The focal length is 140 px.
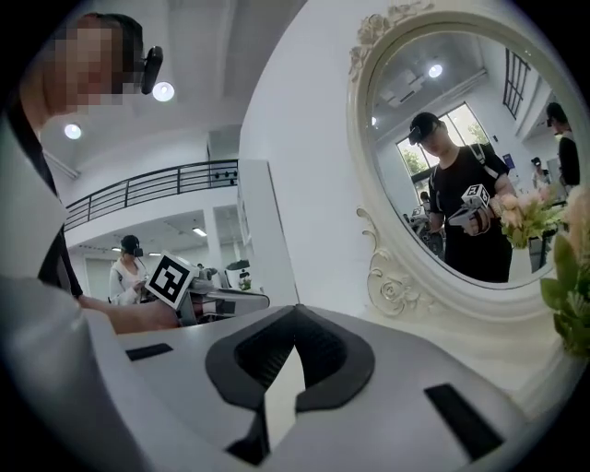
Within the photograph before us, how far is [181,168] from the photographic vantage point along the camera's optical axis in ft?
8.527

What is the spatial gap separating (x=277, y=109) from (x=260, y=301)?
113.9 cm

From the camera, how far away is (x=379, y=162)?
291 millimetres

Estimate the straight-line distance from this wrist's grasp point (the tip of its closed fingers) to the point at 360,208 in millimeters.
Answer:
312

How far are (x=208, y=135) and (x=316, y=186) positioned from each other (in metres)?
4.482

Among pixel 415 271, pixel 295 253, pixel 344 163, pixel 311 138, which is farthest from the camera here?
pixel 295 253

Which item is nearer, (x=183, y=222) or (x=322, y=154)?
(x=322, y=154)

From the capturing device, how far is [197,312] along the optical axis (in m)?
0.167

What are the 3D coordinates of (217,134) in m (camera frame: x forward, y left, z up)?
(3.224, 2.317, 3.022)

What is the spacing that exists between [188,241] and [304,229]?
4.529 metres

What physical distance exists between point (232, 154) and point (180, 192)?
5.951 feet

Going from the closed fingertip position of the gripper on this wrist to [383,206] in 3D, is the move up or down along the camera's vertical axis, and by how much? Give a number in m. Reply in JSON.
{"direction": "up", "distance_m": 0.124}

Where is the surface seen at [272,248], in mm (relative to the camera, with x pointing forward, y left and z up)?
(1008, 172, -86)

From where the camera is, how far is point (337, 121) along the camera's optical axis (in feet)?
1.234

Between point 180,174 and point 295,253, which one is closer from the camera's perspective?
point 295,253

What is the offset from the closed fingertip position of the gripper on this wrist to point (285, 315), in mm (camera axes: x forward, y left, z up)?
(-18, 0, -1)

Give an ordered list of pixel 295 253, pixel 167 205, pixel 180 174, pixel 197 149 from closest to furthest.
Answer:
pixel 295 253 → pixel 167 205 → pixel 180 174 → pixel 197 149

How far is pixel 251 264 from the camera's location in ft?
5.607

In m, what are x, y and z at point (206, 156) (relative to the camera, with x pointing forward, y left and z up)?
(2.974, 2.321, 2.104)

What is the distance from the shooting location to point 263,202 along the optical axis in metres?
1.033

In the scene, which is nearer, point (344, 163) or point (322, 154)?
point (344, 163)

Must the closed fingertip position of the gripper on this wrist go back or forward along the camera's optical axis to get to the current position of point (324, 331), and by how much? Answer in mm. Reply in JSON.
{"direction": "back", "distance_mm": 36}

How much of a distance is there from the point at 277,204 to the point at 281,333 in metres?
1.044

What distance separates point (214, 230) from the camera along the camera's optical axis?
260.7 cm

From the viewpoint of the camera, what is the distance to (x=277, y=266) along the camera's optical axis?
3.283 ft

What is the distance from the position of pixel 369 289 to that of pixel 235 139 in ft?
15.878

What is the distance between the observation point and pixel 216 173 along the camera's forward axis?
295.5cm
